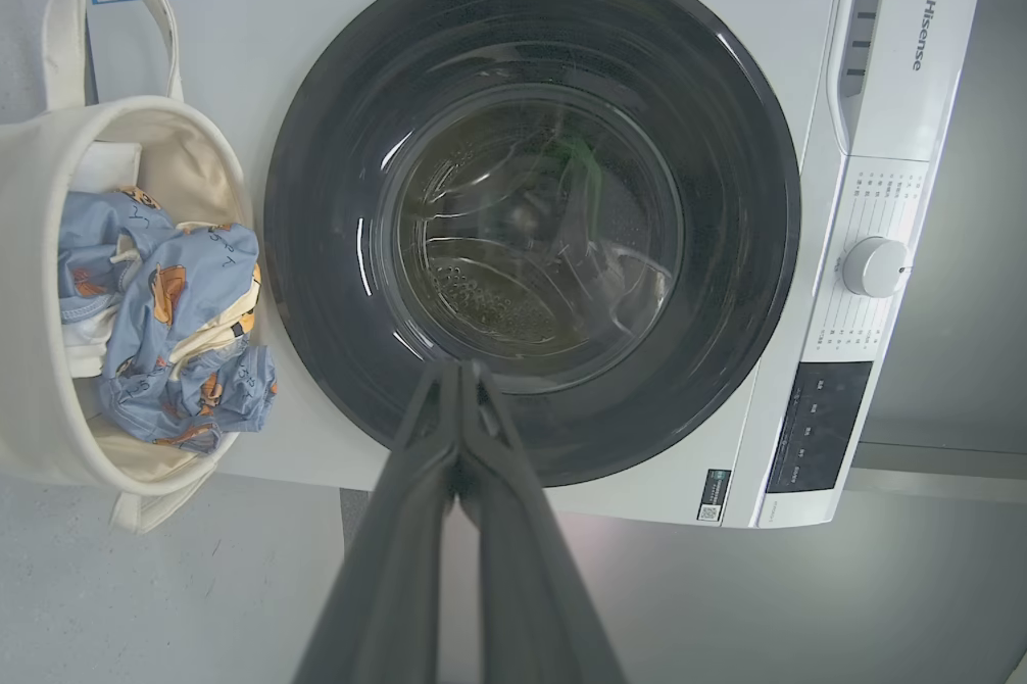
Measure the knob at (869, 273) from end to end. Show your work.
Real size ≈ 5.8 cm
Edge pixels: (864, 295), (880, 236)
Apparent size = √((880 − 864)² + (295 − 236)²) = 61 px
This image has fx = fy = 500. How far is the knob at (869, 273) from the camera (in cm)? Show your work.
Depth = focal length × real size ÷ apparent size = 500 × 5.8 ÷ 61 = 47.5 cm
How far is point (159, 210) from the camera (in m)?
0.43
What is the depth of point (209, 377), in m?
0.44
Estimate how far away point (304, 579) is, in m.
1.26
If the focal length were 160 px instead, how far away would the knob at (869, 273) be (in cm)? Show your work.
Depth = focal length × real size ÷ apparent size = 160 × 5.8 ÷ 61 = 15.2 cm
